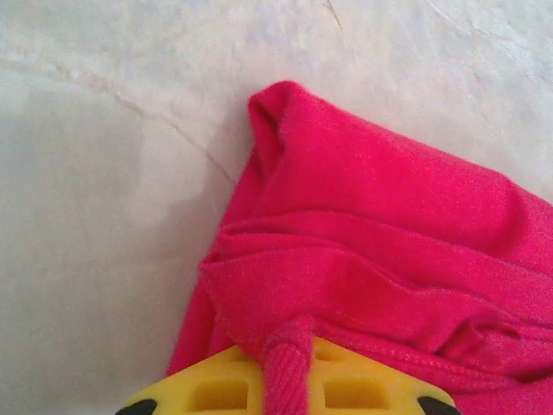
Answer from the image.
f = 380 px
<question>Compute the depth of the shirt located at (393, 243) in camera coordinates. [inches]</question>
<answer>4.0</answer>
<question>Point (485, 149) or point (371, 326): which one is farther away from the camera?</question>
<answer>point (485, 149)</answer>
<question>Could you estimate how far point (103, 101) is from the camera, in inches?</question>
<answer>3.1</answer>
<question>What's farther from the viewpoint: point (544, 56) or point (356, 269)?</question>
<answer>point (544, 56)</answer>
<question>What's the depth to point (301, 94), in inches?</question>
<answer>3.7</answer>
